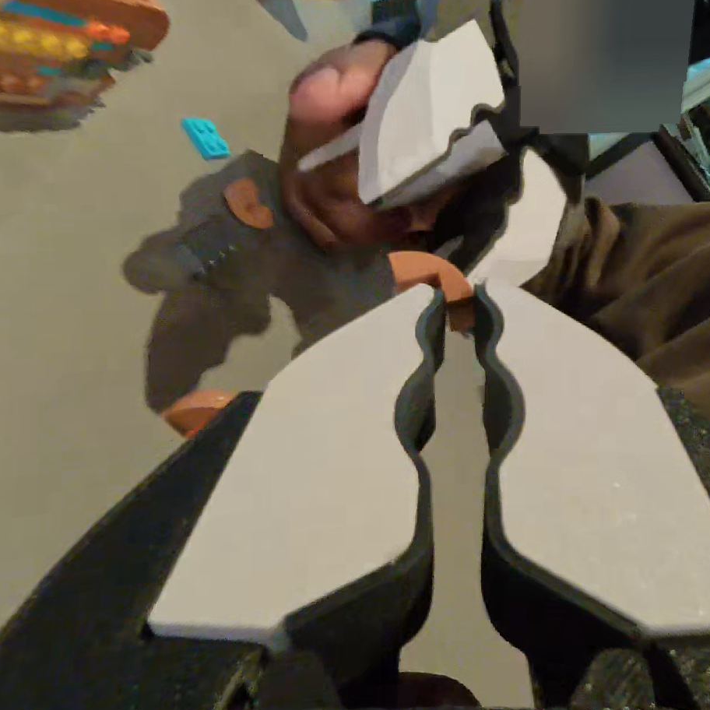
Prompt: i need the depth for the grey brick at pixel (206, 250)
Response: Roughly 21.5 centimeters from the viewpoint.

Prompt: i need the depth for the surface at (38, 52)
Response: Roughly 16.8 centimeters from the viewpoint.

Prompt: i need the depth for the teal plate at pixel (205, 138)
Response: Roughly 26.1 centimeters from the viewpoint.

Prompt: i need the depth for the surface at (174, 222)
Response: Roughly 22.3 centimeters from the viewpoint.

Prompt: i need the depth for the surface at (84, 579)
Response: Roughly 7.5 centimeters from the viewpoint.

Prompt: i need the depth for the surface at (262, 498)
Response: Roughly 8.1 centimeters from the viewpoint.

